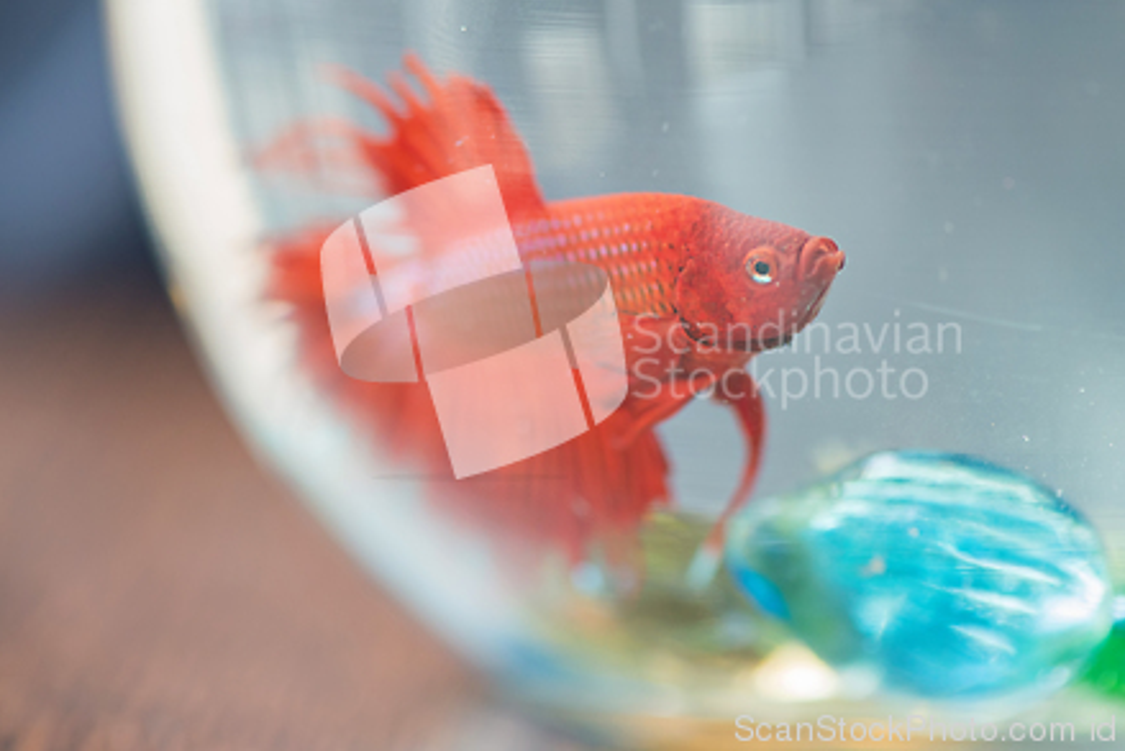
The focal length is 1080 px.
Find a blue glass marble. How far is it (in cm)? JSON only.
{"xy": [931, 575], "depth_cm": 7.6}
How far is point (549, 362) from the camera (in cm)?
7.3
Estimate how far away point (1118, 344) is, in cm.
7.3
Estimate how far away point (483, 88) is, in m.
0.073
